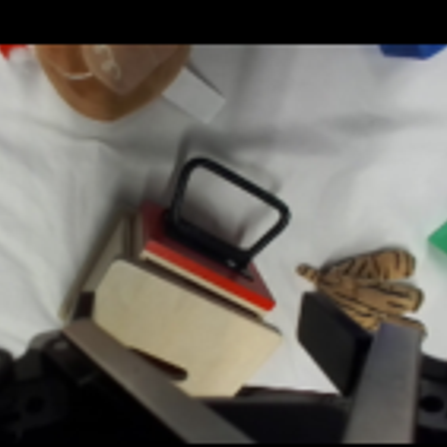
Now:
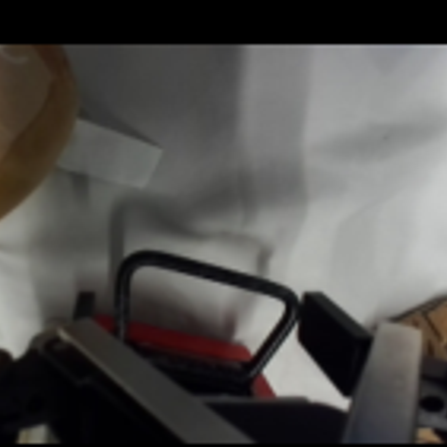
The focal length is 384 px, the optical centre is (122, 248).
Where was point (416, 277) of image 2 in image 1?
[372, 228]
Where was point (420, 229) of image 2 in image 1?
[380, 193]
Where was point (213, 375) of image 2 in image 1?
[225, 248]
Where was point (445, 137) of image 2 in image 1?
[408, 132]
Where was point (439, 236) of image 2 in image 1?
[392, 201]
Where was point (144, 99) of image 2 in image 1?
[222, 64]
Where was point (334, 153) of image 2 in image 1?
[334, 126]
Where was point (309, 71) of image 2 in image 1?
[329, 68]
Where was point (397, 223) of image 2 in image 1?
[366, 185]
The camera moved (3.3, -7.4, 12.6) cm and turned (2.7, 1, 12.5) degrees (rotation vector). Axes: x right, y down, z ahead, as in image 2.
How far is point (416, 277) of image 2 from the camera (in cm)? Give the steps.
Same point in image 1: (372, 228)
Lens distortion: small
With the camera's turn undone = (372, 228) rotated by (-2.7, -1, -12.5) degrees = (353, 194)
Shift in y = 194 - 277 = -83 px
Pixels from centre = 194 - 248 = -54 px
Depth = (focal length * move down - pixels from centre * move ahead) / shift = (384 * (-7.4) - (-54) * 12.6) / (-83) = (-2841.6 - (-680.4)) / (-83) = -2161.2 / (-83) = 26.0 cm
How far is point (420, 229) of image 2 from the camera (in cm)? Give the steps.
Same point in image 1: (380, 193)
Lens distortion: small
With the camera's turn undone = (380, 193) rotated by (-2.7, -1, -12.5) degrees = (353, 159)
Shift in y = 159 - 229 = -70 px
Pixels from centre = 159 - 248 = -89 px
Depth = (focal length * move down - pixels from centre * move ahead) / shift = (384 * (-7.4) - (-89) * 12.6) / (-70) = (-2841.6 - (-1121.4)) / (-70) = -1720.2 / (-70) = 24.6 cm
